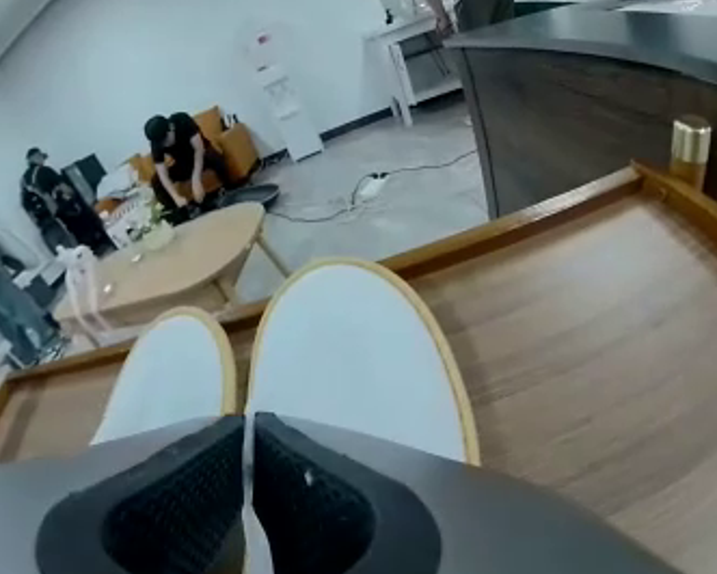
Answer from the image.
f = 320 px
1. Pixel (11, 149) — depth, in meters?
2.002
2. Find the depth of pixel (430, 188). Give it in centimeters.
166.6
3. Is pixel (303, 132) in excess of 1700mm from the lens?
yes
